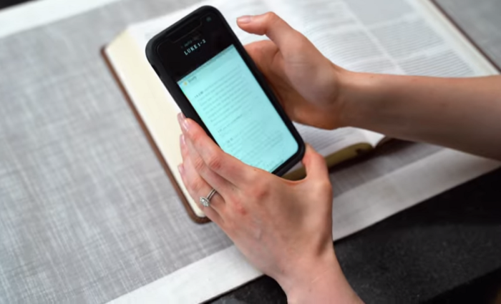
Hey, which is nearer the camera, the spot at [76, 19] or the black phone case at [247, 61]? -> black phone case at [247, 61]
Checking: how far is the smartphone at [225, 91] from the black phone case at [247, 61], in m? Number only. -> 0.037
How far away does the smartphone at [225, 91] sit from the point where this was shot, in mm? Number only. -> 710
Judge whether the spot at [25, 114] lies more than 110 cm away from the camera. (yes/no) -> No
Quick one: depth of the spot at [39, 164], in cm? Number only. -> 74.9
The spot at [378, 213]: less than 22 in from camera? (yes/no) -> No
